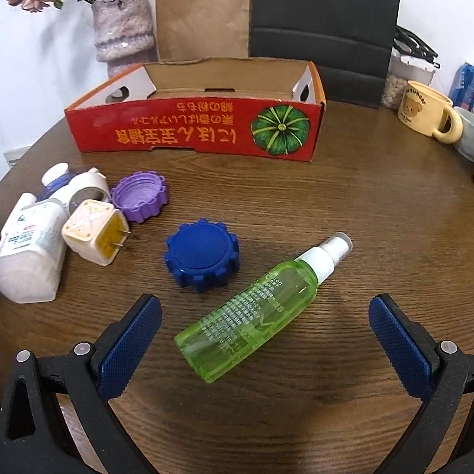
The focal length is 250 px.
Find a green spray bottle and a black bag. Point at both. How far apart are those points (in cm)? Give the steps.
Green spray bottle: pixel (257, 312), depth ~ 12.2 cm
Black bag: pixel (326, 15), depth ~ 30.1 cm
Offset across the image ~ 40.6 cm
Depth offset = 30.1 - 12.2 = 17.9 cm
Total distance = sqrt(offset across the image**2 + depth offset**2) = sqrt(40.6**2 + 17.9**2) = 44.4 cm
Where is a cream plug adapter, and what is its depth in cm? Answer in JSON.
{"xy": [95, 230], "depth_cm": 14.7}
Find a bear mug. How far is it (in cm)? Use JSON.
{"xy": [427, 108], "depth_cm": 32.4}
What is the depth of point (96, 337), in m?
0.127
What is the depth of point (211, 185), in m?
0.231
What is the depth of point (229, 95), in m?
0.396
